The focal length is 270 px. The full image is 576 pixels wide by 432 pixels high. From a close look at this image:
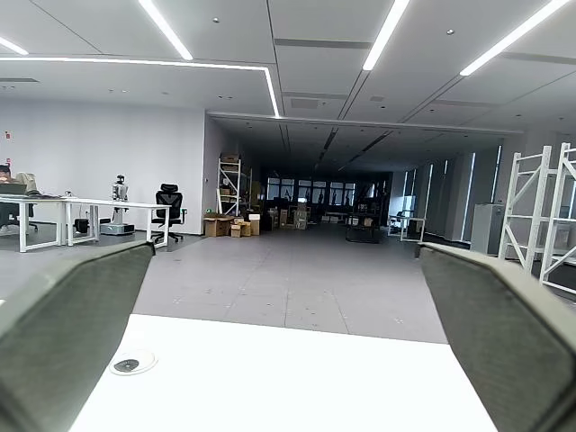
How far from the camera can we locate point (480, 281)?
61 millimetres

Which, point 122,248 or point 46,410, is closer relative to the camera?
point 46,410

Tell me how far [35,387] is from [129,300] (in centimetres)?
3.5

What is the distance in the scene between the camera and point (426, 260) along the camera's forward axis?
0.09 meters

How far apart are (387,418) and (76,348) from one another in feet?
1.10

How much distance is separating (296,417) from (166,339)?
237mm

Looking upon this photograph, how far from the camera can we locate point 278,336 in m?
0.46

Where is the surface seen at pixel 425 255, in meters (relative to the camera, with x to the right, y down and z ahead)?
(0.043, 0.007, 0.085)

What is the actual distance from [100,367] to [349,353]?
16.01 inches

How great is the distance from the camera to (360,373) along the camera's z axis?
1.217ft

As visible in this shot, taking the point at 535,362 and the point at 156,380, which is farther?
the point at 156,380

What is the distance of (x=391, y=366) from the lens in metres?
0.39

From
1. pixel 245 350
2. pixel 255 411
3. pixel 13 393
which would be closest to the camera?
pixel 13 393

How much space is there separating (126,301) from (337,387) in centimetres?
33.2

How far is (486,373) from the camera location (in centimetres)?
6.3

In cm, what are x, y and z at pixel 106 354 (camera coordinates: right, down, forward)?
(-4.9, 3.3, 7.4)

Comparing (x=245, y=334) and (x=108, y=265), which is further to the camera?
(x=245, y=334)

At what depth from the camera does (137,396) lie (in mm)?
304

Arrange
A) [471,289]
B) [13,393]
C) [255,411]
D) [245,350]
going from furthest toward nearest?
[245,350], [255,411], [471,289], [13,393]

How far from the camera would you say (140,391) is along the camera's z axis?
312mm

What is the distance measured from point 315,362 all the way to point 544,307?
1.256 feet

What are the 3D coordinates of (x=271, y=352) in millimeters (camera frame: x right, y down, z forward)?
(-24, 182, 409)

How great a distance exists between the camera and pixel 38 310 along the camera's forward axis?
0.162ft
